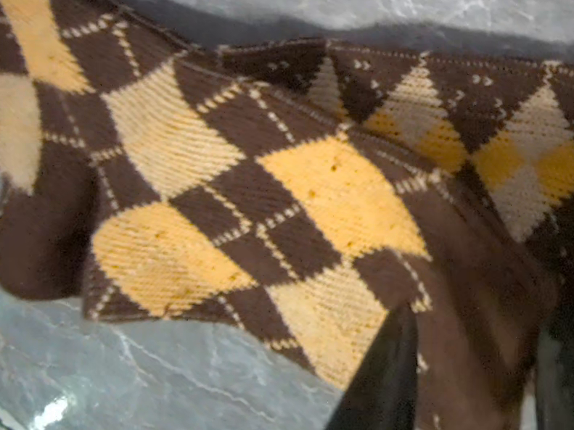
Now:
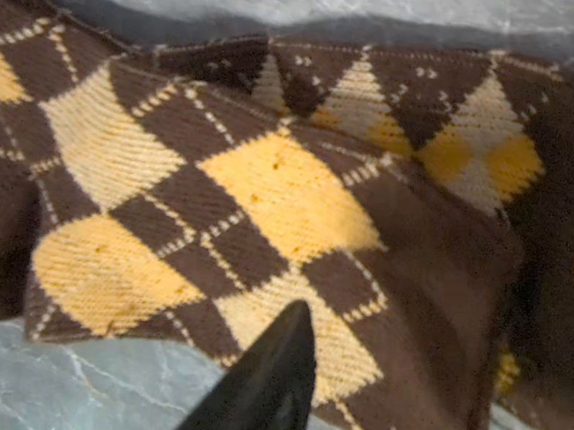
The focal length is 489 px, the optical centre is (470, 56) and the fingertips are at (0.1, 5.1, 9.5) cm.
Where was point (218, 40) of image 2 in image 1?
[278, 42]
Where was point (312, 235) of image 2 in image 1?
[365, 232]
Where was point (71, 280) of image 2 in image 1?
[130, 263]
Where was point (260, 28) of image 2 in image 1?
[320, 32]
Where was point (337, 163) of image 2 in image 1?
[390, 171]
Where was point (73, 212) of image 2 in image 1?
[134, 199]
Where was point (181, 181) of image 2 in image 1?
[240, 175]
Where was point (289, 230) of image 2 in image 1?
[344, 226]
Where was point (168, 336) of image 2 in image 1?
[220, 319]
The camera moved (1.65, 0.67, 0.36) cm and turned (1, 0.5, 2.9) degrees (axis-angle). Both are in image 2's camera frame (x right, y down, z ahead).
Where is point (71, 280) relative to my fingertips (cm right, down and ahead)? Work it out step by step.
In image 1: (130, 263)
Lens distortion: small
Corrected for the turn = (130, 263) rotated by (-1, -0.5, -2.9) degrees = (132, 292)
Disparity in x = 132 − 71 = 61 px
Pixels from centre = 132 − 470 = -338 px
Depth = (focal length × move right − pixels from centre × move ahead) ÷ disparity = (489 × 1.65 − (-338) × 0.36) ÷ 61 = (806.85 − (-121.68)) ÷ 61 = 928.53 ÷ 61 = 15.2 cm
Right of the camera ≈ -12.4 cm
Down from the camera ≈ 6.5 cm
From the fingertips = (right, down, depth) − fingertips = (-12.4, 6.5, 15.2) − (0.1, 5.1, 9.5) = (-12.5, 1.4, 5.7) cm
Would the fingertips close on that exact spot? no
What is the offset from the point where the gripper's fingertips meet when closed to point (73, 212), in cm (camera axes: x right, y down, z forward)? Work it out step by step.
In image 1: (134, 199)
Lens distortion: small
Corrected for the turn = (134, 199) rotated by (-1, -0.5, -2.9) degrees = (134, 226)
Disparity in x = 134 − 73 = 61 px
Pixels from centre = 134 − 470 = -336 px
Depth = (focal length × move right − pixels from centre × move ahead) ÷ disparity = (489 × 1.65 − (-336) × 0.36) ÷ 61 = (806.85 − (-120.96)) ÷ 61 = 927.81 ÷ 61 = 15.2 cm
Right of the camera ≈ -12.4 cm
Down from the camera ≈ 4.6 cm
From the fingertips = (right, down, depth) − fingertips = (-12.4, 4.6, 15.2) − (0.1, 5.1, 9.5) = (-12.5, -0.5, 5.7) cm
Would the fingertips close on that exact spot? no
